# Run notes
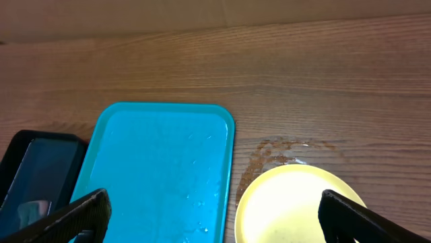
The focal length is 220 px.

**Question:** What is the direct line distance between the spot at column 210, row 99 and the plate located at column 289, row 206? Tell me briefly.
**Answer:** About 0.245 meters apart.

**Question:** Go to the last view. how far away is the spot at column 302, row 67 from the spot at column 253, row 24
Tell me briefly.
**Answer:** approx 0.157 meters

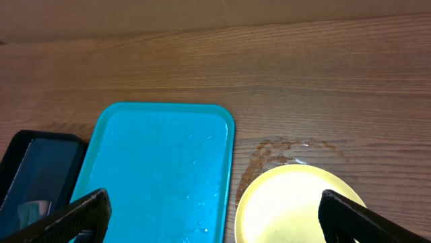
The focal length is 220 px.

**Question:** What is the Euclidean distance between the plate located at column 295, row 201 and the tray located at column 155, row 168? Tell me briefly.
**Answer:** I get 0.254 meters.

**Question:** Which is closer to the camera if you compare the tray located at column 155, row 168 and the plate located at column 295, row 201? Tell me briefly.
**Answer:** The nearer one is the plate.

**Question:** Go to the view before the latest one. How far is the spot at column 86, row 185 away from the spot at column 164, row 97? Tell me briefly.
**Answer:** About 0.238 meters, straight-line.

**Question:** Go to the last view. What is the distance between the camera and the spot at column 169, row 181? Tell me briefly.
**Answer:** It's 0.401 meters away.

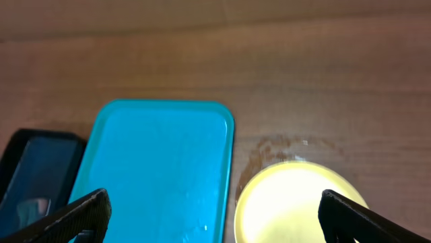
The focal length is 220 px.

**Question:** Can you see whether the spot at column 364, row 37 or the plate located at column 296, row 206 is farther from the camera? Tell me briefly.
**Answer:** I think the spot at column 364, row 37.

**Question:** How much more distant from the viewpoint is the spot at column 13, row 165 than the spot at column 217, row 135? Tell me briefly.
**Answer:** 0.074 meters behind.

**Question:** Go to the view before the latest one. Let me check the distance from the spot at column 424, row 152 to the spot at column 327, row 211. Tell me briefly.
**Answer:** Approximately 0.360 meters.

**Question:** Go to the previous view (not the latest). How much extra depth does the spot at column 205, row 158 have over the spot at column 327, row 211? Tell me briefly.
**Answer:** Just about 0.313 meters.

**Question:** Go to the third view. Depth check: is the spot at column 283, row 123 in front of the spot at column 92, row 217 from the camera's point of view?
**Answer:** No

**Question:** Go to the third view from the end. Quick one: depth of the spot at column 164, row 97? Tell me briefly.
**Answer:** About 0.478 meters from the camera.

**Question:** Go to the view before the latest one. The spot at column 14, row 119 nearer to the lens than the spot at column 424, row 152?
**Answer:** No

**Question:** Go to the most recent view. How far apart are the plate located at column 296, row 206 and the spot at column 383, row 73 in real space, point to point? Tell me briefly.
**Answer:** Approximately 0.279 meters.

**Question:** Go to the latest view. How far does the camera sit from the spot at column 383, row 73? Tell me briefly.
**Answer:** Around 0.381 meters.

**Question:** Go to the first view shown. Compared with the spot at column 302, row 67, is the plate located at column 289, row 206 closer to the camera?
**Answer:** Yes

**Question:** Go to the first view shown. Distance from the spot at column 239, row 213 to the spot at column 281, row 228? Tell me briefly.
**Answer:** About 0.064 meters apart.

